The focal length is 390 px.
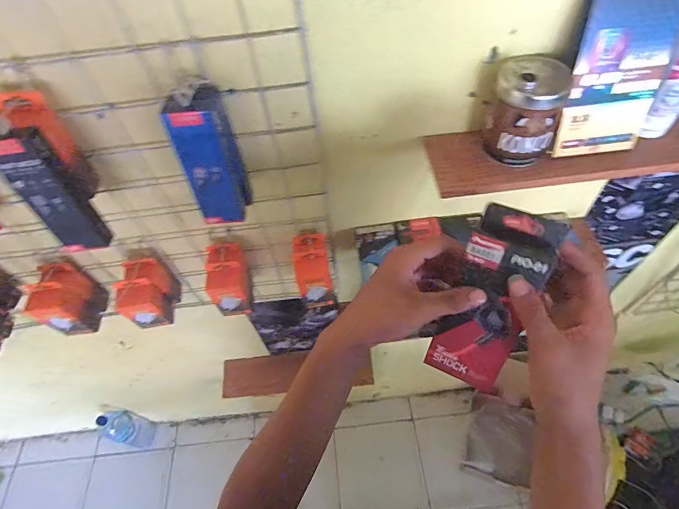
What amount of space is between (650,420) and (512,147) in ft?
4.893

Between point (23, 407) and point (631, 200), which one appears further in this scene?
point (23, 407)

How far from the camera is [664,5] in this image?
1.236 feet

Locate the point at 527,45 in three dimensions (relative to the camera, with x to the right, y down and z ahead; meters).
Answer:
(0.200, -0.223, 0.416)

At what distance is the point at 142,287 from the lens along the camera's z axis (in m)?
0.641

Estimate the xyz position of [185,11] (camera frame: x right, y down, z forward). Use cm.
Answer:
(-14.5, -22.8, 36.7)

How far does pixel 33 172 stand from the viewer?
40.1cm

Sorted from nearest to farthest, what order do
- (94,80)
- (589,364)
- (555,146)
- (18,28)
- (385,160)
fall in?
(589,364) → (18,28) → (94,80) → (555,146) → (385,160)

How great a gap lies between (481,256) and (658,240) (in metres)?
0.657

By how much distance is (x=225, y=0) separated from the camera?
0.364m

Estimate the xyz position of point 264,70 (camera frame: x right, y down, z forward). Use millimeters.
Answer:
(-80, -198, 418)

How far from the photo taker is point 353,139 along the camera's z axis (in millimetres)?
500

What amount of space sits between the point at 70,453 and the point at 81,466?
61 mm

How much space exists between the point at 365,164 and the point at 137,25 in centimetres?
29.8

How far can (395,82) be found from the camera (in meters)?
0.448

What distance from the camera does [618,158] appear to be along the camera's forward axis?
1.557 ft

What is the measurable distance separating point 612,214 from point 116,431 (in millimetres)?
1564

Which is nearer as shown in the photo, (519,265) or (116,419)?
(519,265)

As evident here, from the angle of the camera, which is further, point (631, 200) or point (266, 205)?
point (631, 200)

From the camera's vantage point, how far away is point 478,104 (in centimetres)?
46.8

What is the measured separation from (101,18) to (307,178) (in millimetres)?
283

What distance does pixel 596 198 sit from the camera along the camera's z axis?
64.5 centimetres

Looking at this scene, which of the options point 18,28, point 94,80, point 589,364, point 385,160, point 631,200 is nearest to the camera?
point 589,364
